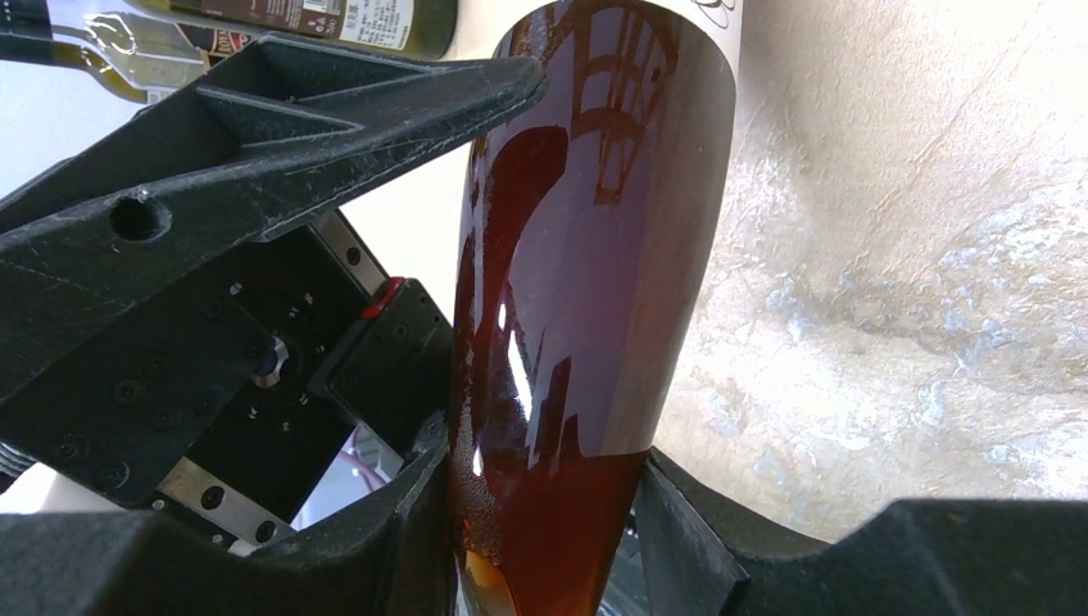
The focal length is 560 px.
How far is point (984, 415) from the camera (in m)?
0.184
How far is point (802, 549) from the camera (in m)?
0.069
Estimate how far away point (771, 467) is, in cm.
24.9
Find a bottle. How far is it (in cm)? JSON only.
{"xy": [594, 185], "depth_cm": 12.0}
